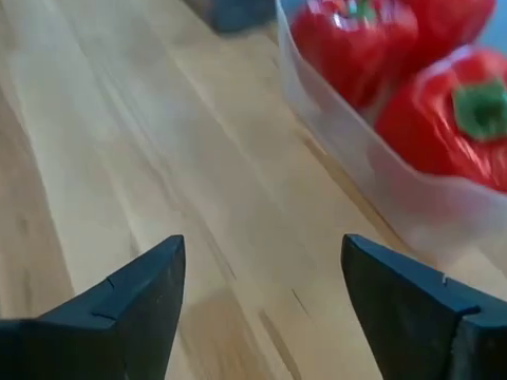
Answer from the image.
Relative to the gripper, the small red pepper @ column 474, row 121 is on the right.
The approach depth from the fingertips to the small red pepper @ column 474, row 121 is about 5.8 cm.
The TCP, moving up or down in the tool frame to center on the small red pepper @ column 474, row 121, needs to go 3.1 cm up.
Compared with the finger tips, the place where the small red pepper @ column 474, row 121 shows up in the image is higher.
